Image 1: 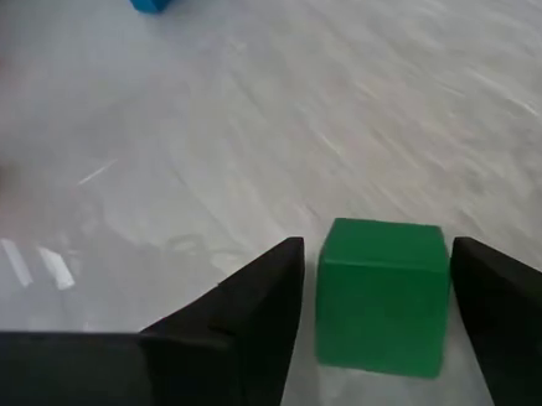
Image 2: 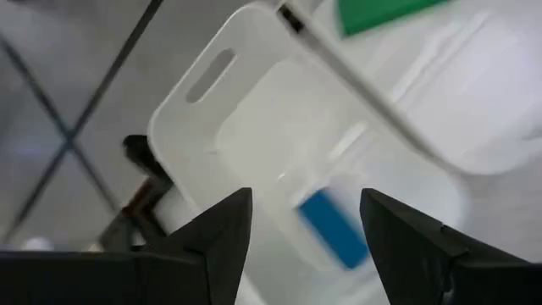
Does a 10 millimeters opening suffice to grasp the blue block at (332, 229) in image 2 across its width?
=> No.
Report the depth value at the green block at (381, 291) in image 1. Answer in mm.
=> Approx. 92 millimeters.
